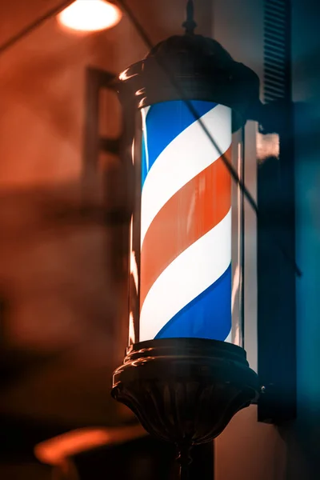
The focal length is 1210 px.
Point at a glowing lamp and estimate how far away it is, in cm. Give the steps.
Pixel: (186, 242)
Edges: (186, 475), (189, 21)
Size in the image = sqrt((189 - 186)^2 + (475 - 21)^2) = 454 px
True size ≈ 69.6 cm
Distance = focal length * true size / size in the image = 1210 * 69.6 / 454 = 185.5 cm
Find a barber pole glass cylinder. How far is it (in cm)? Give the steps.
Pixel: (186, 225)
Edges: (182, 100), (189, 338)
Size in the image = sqrt((189 - 182)^2 + (338 - 100)^2) = 238 px
True size ≈ 36.5 cm
Distance = focal length * true size / size in the image = 1210 * 36.5 / 238 = 185.6 cm
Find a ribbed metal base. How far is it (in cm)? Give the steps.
Pixel: (185, 386)
Edges: (113, 386), (258, 388)
Size in the image = sqrt((258 - 113)^2 + (388 - 386)^2) = 145 px
True size ≈ 21.2 cm
Distance = focal length * true size / size in the image = 1210 * 21.2 / 145 = 176.9 cm
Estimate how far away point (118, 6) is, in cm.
237.6
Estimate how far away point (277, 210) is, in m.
1.99
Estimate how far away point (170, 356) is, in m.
1.75
